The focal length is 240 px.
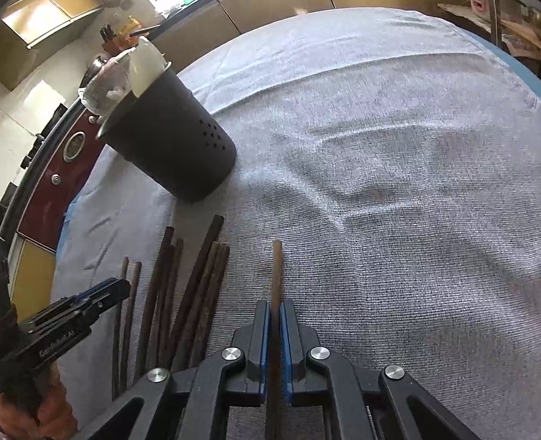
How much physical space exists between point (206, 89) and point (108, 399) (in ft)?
1.435

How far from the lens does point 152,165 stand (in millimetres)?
164

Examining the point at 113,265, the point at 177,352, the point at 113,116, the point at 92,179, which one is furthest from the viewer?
the point at 92,179

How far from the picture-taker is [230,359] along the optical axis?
73mm

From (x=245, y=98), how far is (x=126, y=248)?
0.218 m

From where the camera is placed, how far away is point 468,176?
110 millimetres

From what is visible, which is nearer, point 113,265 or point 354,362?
point 354,362

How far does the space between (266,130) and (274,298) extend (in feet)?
0.484

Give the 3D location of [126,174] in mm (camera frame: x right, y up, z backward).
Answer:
(-228, 78, -328)

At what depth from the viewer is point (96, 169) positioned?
0.456 meters

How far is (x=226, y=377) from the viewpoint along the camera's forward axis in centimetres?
6.8

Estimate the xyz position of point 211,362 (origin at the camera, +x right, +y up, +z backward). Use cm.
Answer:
(-2.1, -4.9, -7.1)

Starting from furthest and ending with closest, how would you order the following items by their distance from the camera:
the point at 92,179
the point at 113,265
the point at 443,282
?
the point at 92,179 → the point at 113,265 → the point at 443,282

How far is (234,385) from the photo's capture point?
0.065m

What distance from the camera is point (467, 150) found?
11.7 cm

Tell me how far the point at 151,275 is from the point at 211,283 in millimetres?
77

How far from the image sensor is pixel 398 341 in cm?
9.2

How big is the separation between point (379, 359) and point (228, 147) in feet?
0.614

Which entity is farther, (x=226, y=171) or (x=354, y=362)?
(x=226, y=171)

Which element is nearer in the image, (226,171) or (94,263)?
(226,171)

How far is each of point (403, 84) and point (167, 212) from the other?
253 millimetres

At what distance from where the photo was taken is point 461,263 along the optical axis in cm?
9.4

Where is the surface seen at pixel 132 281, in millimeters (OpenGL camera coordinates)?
(-134, -56, -200)
